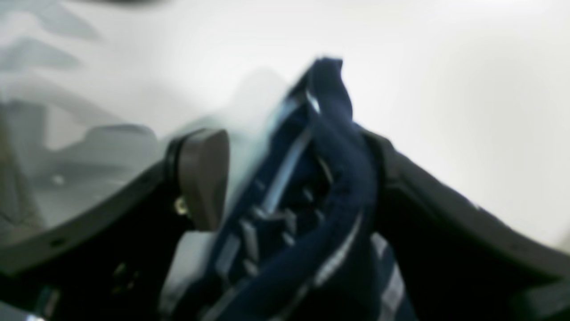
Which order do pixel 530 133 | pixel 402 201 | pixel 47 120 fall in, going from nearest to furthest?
pixel 402 201 → pixel 47 120 → pixel 530 133

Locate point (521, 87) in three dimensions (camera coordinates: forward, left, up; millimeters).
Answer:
(248, -244, 76)

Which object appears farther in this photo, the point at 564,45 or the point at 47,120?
the point at 564,45

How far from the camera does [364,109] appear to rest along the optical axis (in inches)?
8.61

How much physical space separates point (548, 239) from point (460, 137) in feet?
0.50

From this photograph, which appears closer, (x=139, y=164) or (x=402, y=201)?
(x=402, y=201)

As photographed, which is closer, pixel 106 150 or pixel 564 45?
pixel 106 150

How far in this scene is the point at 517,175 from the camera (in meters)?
0.24

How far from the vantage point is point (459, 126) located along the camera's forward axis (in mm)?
234

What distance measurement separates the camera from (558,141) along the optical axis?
0.25 m

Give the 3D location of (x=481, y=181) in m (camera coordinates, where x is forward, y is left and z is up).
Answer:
(0.237, -0.191, -0.020)

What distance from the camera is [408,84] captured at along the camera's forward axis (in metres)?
0.23

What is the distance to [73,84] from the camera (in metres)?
0.18

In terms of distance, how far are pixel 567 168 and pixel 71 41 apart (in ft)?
1.57

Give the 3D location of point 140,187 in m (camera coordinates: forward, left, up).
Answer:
(0.075, 0.045, -0.008)

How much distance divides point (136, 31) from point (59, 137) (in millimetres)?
99

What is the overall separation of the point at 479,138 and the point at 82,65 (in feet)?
1.16

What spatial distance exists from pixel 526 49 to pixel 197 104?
0.34 meters

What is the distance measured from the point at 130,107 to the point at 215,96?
0.07 meters

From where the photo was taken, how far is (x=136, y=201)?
6.8cm

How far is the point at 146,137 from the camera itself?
0.617ft

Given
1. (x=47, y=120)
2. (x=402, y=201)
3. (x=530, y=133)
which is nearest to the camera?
(x=402, y=201)

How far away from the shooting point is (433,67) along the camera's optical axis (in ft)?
0.76
